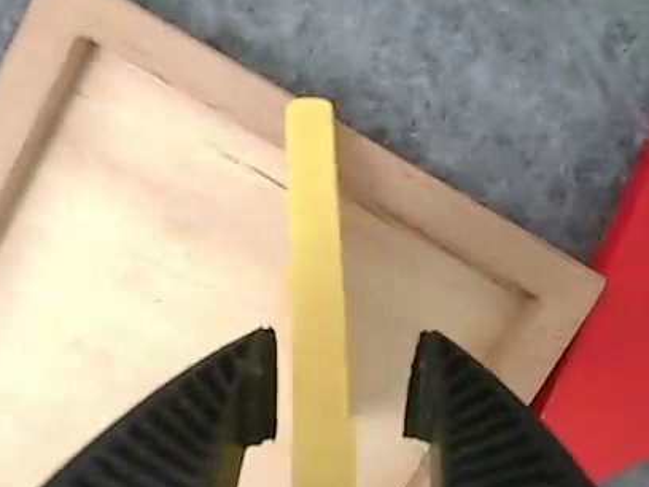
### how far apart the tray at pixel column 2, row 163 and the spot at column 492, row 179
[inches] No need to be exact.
4 inches

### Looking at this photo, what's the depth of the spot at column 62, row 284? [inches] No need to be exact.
6 inches

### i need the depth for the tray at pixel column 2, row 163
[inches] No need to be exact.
6 inches

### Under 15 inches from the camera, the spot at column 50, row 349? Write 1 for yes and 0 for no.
1

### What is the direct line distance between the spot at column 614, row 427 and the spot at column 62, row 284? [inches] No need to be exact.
5 inches

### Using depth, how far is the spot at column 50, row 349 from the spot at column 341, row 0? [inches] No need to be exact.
4 inches

